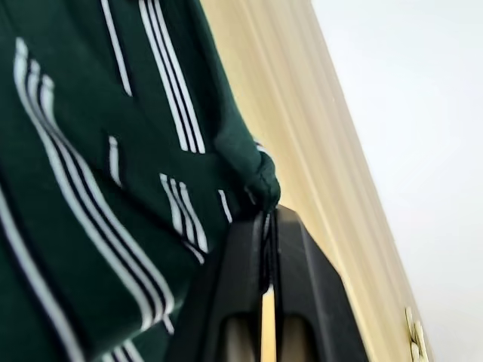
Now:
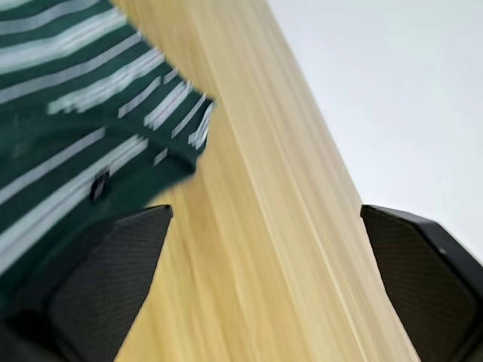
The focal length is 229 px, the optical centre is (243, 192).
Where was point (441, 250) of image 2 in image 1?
on the gripper
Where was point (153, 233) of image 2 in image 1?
on the gripper
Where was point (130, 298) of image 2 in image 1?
on the gripper
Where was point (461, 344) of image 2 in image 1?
on the gripper
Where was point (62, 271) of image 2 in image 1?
on the gripper
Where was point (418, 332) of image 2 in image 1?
on the gripper
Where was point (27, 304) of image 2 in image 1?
on the gripper
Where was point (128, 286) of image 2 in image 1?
on the gripper
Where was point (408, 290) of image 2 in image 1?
on the gripper
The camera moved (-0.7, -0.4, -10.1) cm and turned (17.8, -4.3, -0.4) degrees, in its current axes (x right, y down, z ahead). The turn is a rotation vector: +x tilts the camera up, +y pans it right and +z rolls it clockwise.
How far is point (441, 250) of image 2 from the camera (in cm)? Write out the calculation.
In image 1: it moves with the camera, so can't triangulate
Estimated depth ≈ 5.6 cm
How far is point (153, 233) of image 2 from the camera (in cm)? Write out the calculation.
In image 1: it moves with the camera, so can't triangulate
Estimated depth ≈ 8.4 cm
